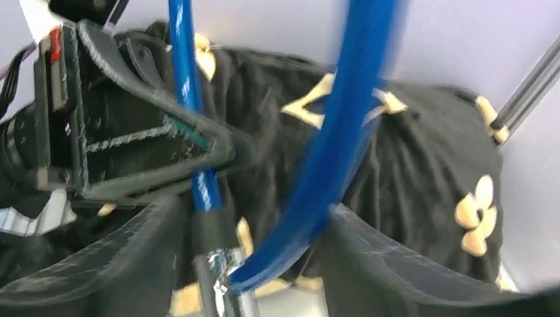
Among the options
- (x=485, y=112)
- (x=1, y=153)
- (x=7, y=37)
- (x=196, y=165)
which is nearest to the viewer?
(x=196, y=165)

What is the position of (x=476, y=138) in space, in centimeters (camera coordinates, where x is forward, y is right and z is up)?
(61.7, 27.2, 2.8)

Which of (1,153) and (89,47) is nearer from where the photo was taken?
(89,47)

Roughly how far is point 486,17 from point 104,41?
24.29 inches

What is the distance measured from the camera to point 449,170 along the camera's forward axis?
0.565 m

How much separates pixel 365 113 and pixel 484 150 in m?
0.591

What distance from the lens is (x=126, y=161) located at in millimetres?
220

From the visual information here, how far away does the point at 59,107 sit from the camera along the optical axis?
22.0cm

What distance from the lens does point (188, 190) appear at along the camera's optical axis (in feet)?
0.744

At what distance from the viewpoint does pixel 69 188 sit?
217mm

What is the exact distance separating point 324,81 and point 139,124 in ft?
1.149

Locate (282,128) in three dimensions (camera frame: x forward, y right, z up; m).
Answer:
(0.509, 0.002, 0.035)

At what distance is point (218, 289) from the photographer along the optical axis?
184 millimetres

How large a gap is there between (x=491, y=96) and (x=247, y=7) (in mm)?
476

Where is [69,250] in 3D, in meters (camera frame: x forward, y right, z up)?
(0.501, -0.255, -0.112)

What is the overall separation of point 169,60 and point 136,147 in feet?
1.066

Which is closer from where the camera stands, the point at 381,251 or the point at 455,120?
the point at 381,251

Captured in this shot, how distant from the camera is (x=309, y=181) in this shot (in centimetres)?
11.3

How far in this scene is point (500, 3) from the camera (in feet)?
2.157

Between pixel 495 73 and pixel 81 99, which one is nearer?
pixel 81 99

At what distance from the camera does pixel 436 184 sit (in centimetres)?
55.6

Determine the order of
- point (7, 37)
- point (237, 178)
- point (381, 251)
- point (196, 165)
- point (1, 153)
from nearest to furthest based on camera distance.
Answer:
point (381, 251) < point (196, 165) < point (1, 153) < point (237, 178) < point (7, 37)

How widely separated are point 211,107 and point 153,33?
7.01 inches
